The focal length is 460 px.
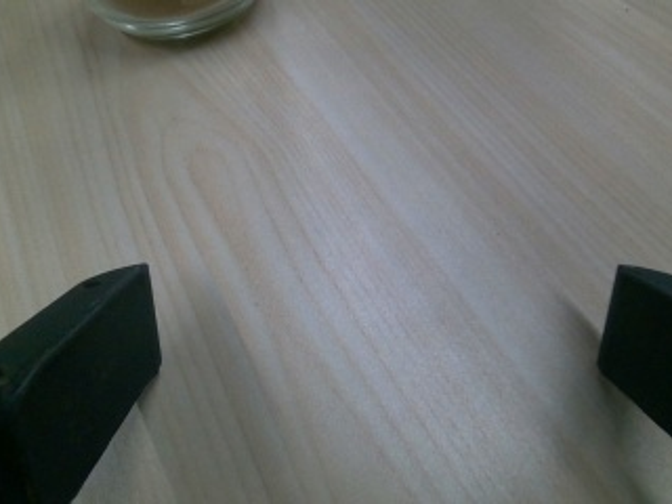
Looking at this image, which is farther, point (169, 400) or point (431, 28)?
point (431, 28)

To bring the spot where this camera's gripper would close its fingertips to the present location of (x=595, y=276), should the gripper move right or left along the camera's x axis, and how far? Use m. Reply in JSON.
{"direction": "right", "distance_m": 0.040}

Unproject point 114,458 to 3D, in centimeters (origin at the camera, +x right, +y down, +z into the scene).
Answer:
(-3.4, 3.2, 7.0)

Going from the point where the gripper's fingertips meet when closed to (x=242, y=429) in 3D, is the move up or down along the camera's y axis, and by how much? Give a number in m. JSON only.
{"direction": "down", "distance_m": 0.022}

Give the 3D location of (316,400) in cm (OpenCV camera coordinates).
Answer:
(-0.3, 2.4, 7.5)

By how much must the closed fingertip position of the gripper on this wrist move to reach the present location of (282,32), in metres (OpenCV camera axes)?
(-0.023, -0.062, 0.003)

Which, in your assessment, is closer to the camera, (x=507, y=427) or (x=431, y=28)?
(x=507, y=427)

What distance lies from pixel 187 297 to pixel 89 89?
0.061 meters

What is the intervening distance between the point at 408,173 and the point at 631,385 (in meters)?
0.055

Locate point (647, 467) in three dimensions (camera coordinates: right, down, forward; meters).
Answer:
(0.049, 0.034, 0.070)

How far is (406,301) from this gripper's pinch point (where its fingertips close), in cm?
3.0

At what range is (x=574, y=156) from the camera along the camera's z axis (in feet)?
0.322

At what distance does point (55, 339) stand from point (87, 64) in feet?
0.290

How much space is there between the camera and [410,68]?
0.110 m

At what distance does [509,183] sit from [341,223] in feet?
0.119

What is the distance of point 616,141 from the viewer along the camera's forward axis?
0.328 feet

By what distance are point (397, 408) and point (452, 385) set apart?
1.0 cm

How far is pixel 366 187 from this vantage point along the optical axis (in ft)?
0.308

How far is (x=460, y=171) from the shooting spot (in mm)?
96

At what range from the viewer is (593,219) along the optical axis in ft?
0.298

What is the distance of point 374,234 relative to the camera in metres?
0.089

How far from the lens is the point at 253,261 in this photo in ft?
0.283

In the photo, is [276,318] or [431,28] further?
[431,28]

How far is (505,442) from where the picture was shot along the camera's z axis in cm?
7.2

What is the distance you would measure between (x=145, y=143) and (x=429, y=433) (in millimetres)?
81
